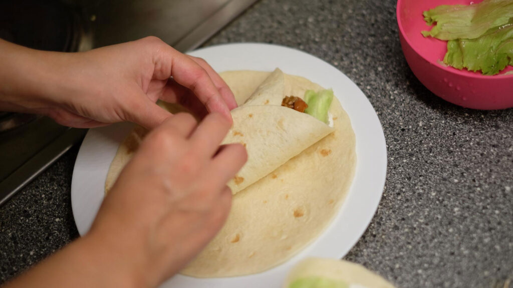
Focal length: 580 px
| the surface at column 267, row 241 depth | 20.2 inches |
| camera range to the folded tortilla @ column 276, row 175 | 22.0 inches |
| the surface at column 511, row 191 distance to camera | 20.8 inches |
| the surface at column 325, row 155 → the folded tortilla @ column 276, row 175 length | 2.0 inches |
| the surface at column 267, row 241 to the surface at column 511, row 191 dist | 8.9 inches |
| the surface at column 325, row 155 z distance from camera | 22.1 inches |
